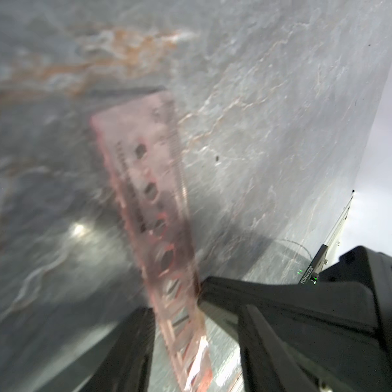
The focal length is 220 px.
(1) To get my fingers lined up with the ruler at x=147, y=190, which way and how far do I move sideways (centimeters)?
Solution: left 1.5
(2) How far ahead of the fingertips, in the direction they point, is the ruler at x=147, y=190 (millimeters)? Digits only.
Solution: 7
